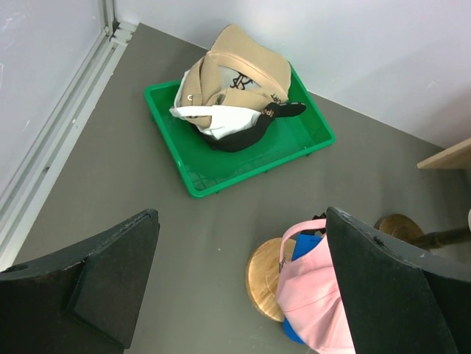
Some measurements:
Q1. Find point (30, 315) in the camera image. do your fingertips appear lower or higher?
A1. higher

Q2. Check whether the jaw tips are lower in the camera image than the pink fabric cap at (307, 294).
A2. no

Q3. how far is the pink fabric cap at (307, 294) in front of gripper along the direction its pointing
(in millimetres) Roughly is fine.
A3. 35

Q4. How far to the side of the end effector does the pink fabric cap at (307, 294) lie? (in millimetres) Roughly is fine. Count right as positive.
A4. +82

